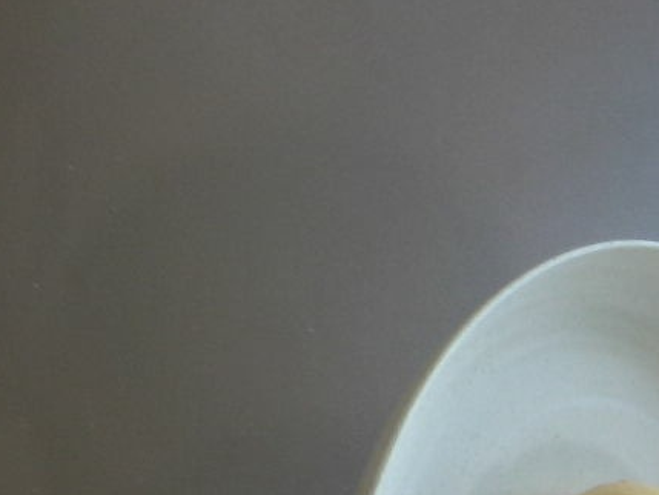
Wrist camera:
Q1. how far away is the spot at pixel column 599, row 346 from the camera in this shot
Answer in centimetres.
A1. Approximately 21.0 cm

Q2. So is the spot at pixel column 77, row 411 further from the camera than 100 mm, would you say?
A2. Yes

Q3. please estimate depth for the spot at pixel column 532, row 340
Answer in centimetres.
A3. Approximately 19.7 cm

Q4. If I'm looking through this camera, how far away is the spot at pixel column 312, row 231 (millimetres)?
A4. Approximately 287 mm

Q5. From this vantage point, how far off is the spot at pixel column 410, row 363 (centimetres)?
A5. Approximately 30.0 cm

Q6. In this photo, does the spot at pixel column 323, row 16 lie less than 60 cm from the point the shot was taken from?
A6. Yes

